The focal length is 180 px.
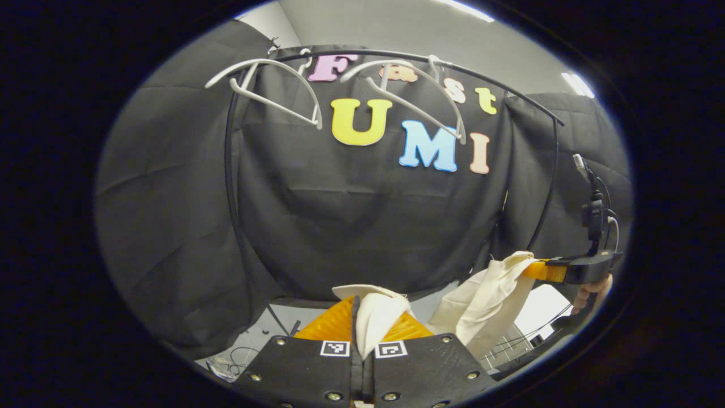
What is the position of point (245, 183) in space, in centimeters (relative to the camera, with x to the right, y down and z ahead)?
(-51.1, -11.9, 66.9)

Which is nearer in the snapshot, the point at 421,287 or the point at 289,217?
the point at 289,217

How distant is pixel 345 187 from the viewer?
2.449ft

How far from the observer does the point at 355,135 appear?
0.678m

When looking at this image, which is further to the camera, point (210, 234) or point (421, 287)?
point (421, 287)

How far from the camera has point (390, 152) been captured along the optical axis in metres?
0.732

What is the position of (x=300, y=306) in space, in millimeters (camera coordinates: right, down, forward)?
(-419, 763, 1007)

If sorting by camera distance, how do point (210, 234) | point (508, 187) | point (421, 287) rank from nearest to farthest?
point (210, 234)
point (508, 187)
point (421, 287)

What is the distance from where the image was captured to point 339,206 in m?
0.757

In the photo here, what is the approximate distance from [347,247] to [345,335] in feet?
2.480

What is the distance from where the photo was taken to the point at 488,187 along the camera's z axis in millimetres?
799

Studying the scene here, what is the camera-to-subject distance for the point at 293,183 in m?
0.697

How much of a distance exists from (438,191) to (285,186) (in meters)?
0.688

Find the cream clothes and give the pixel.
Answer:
[378,313]

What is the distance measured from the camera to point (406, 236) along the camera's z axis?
0.850m

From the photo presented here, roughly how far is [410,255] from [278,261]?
0.679 meters

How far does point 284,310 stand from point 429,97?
1.659m

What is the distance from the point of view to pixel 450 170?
30.21 inches
